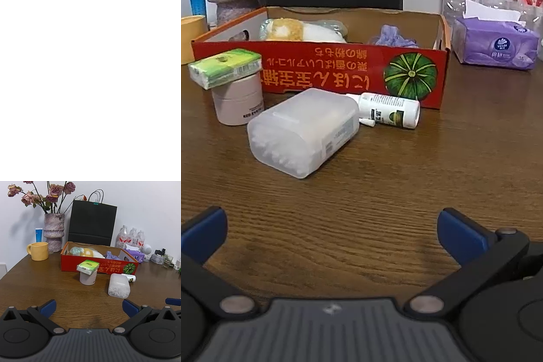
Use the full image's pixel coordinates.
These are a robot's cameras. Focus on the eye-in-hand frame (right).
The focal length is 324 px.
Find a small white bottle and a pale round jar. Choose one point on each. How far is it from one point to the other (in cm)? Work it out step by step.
Small white bottle: at (389, 110), depth: about 31.4 cm
Pale round jar: at (240, 102), depth: about 32.8 cm
Gap across the image: about 15.3 cm
Depth gap = 32.8 - 31.4 = 1.4 cm
Distance = sqrt(gap across the image^2 + depth gap^2) = sqrt(15.3^2 + 1.4^2) = 15.4 cm
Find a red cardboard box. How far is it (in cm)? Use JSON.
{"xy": [333, 74], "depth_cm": 36.9}
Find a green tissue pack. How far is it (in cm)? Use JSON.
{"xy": [225, 68], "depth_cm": 29.9}
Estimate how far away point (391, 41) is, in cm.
49.8
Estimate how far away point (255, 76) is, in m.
0.330
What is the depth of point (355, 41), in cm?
56.8
